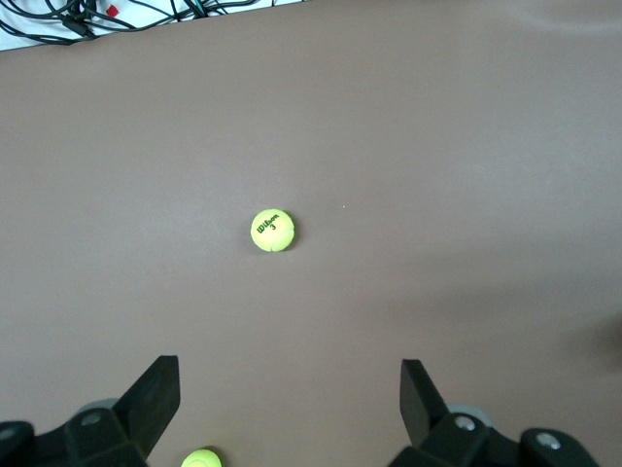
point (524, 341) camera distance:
0.628 metres
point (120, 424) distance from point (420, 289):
0.580 metres
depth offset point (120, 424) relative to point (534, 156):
-0.517 metres
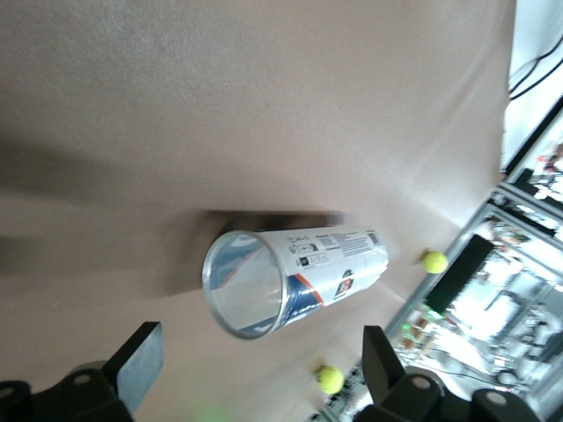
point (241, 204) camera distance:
0.251 metres
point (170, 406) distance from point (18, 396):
0.316 metres
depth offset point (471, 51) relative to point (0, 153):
0.257 metres
